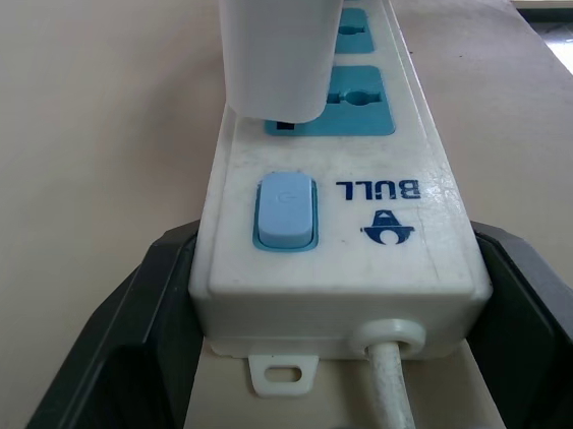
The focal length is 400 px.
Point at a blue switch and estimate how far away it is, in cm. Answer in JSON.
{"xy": [285, 208], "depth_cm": 8.2}
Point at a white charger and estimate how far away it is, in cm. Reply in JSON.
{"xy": [273, 36], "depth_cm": 7.6}
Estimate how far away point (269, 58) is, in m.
0.081
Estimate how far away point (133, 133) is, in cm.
15.6
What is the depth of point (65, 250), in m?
0.121
